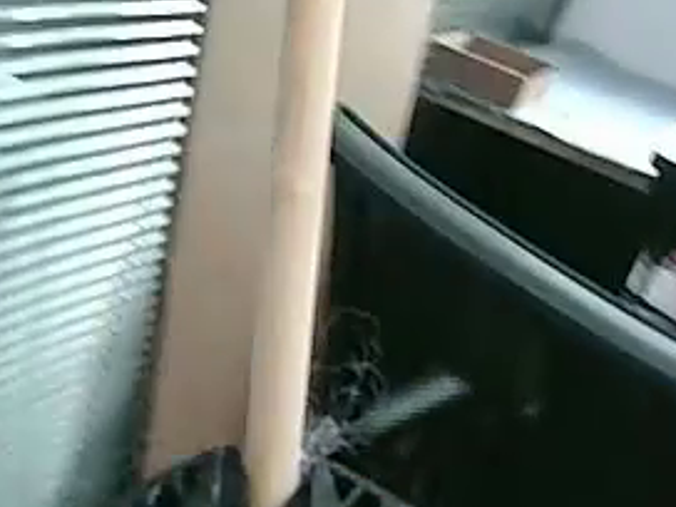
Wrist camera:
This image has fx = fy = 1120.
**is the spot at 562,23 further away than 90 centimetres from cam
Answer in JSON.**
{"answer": true}

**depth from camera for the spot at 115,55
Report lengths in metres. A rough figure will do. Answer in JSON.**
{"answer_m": 1.06}

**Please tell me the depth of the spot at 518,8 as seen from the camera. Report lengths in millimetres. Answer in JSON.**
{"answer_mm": 1942}

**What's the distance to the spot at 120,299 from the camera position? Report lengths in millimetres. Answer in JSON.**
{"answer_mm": 1213}

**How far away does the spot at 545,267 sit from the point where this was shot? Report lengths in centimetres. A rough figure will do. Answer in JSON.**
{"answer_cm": 49}

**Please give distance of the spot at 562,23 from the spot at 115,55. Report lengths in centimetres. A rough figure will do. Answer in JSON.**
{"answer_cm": 128}

